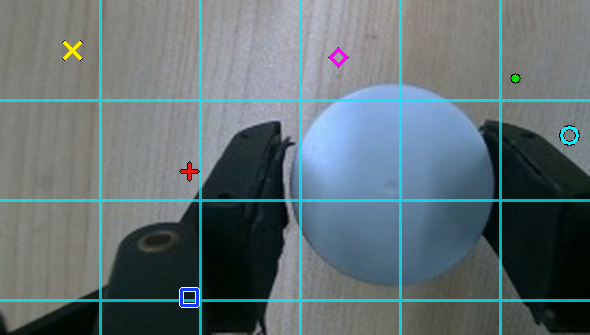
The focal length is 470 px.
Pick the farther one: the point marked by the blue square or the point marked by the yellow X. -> The point marked by the yellow X.
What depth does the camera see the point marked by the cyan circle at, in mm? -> 134 mm.
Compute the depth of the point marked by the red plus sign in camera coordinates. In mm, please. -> 152 mm.
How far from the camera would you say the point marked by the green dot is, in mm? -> 134 mm.
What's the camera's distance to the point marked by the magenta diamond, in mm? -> 141 mm.
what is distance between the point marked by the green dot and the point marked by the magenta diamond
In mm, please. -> 54 mm.
